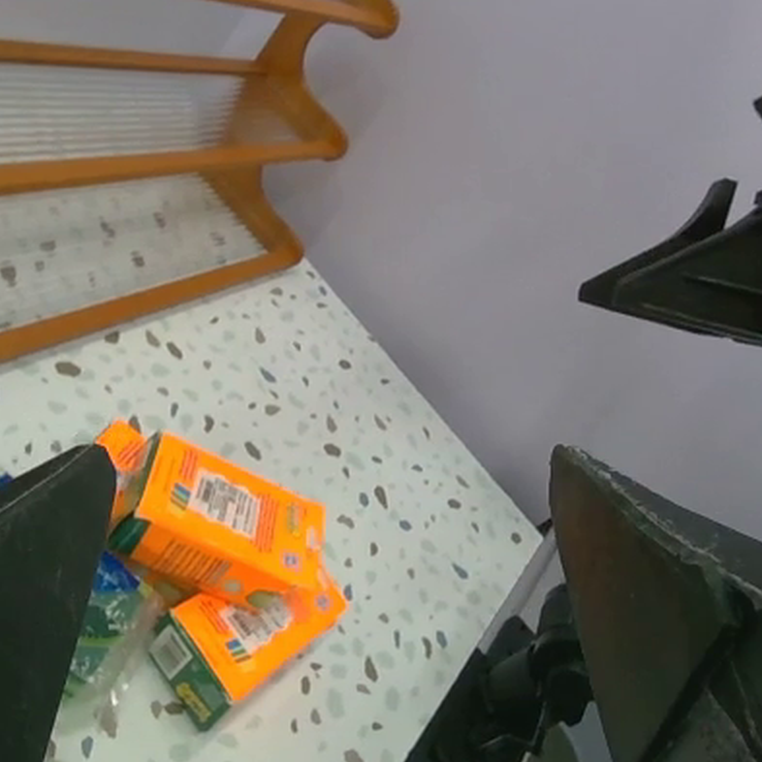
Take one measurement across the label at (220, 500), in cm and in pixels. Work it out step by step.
Real size ~ 4.8 cm
Endpoints: (194, 487), (258, 519)
Size in the image = sqrt((258 - 194)**2 + (519 - 487)**2) = 72 px
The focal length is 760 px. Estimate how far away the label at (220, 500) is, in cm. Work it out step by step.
Depth = focal length * real size / size in the image = 760 * 4.8 / 72 = 50.7 cm
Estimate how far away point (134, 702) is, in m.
0.47
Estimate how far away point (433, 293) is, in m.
0.92
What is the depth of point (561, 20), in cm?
78.2
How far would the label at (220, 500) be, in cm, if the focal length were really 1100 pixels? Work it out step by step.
Depth = focal length * real size / size in the image = 1100 * 4.8 / 72 = 73.3 cm
